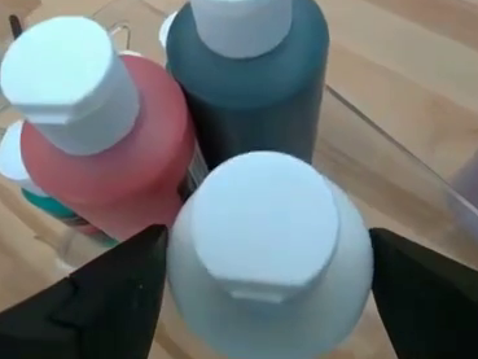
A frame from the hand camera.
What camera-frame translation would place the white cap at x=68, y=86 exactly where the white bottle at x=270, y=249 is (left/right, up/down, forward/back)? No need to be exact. right by 43 mm, then down by 33 mm, then back by 14 mm
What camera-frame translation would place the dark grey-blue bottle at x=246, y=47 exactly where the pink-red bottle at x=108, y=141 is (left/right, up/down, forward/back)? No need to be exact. left by 36 mm, then down by 27 mm, then back by 7 mm
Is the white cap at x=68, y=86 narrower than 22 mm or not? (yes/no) no
